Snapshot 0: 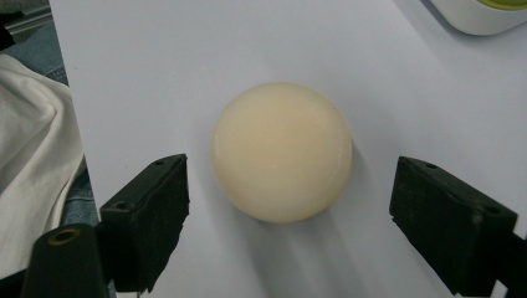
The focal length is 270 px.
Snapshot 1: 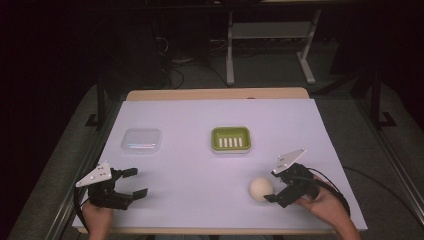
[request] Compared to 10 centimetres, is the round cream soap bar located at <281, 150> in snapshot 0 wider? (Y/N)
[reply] N
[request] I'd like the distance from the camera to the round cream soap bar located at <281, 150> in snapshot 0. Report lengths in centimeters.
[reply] That's 11.5 centimetres.
